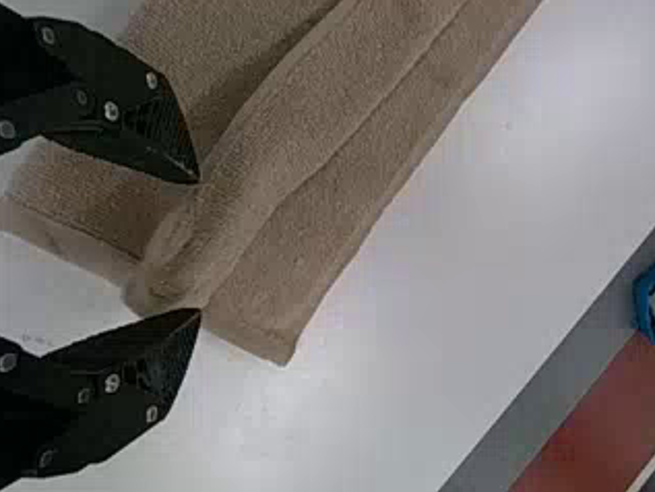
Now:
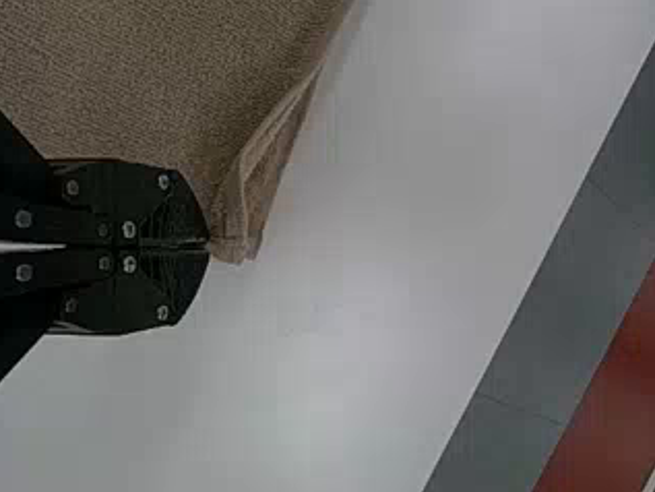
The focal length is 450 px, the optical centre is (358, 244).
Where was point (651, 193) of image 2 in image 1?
[612, 313]
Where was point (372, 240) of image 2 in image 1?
[357, 389]
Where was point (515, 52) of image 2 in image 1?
[518, 251]
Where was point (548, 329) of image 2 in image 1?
hidden
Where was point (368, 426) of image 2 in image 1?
out of view
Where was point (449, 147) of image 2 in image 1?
[443, 320]
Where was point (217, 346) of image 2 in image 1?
[197, 462]
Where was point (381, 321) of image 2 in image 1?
[346, 457]
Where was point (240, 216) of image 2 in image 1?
moved
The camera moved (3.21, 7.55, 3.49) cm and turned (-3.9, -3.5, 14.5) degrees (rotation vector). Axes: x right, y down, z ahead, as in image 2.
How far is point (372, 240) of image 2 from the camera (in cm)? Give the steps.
Same point in image 1: (357, 389)
Lens distortion: small
Without the rotation = (357, 389) rotated by (3.9, 3.5, -14.5) degrees = (416, 349)
Shift in y = 349 - 240 = 109 px
Pixels from centre = 349 - 244 = 105 px
Depth = (focal length * move down - pixels from centre * move ahead) / shift = (450 * 7.55 - 105 * 3.49) / 109 = (3397.5 - 366.45) / 109 = 3031.05 / 109 = 27.8 cm
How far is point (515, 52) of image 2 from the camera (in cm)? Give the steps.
Same point in image 1: (518, 251)
Lens distortion: small
Without the rotation = (518, 251) rotated by (3.9, 3.5, -14.5) degrees = (543, 175)
Shift in y = 175 - 52 = 123 px
Pixels from centre = 175 - 244 = -69 px
Depth = (focal length * move down - pixels from centre * move ahead) / shift = (450 * 7.55 - (-69) * 3.49) / 123 = (3397.5 - (-240.81)) / 123 = 3638.31 / 123 = 29.6 cm
